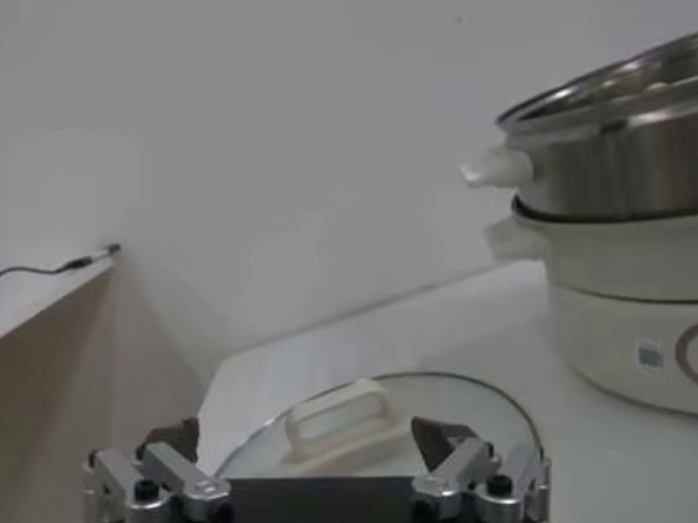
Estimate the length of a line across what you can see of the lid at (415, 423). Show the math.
True size ≈ 25.4 cm
Endpoints: (264, 426), (531, 422)
Size in pixels = √((531 − 264)² + (426 − 422)²) = 267 px
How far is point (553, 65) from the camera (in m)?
0.66
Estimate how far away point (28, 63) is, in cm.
71.6
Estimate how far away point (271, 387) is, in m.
0.65
